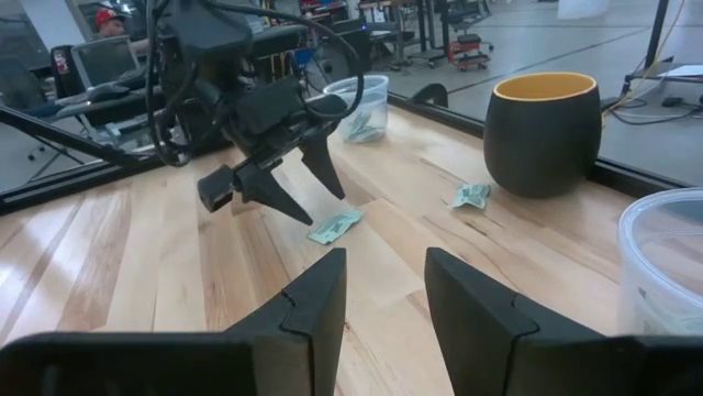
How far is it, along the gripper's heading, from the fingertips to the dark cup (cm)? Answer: around 21.7 cm
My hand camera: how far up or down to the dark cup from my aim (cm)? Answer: 1.3 cm up
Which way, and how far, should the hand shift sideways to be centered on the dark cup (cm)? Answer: 15.4 cm right
